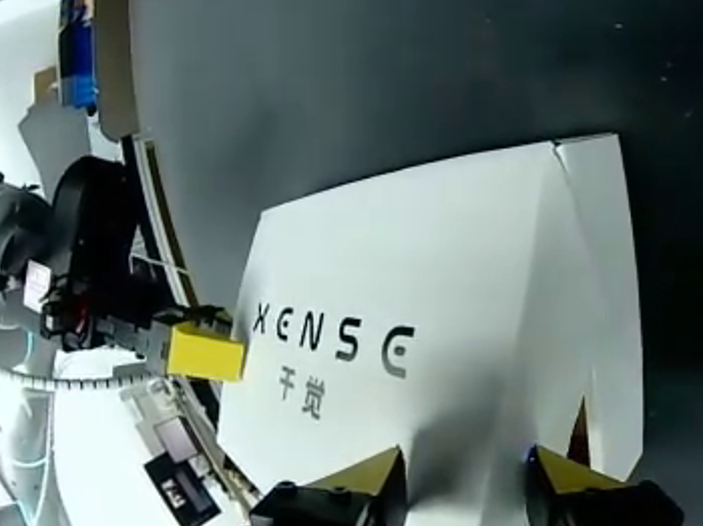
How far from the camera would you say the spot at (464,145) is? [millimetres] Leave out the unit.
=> 176
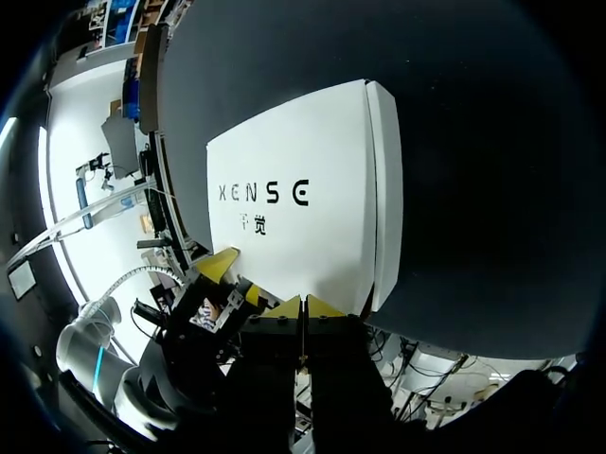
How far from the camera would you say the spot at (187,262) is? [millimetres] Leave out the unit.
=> 1179
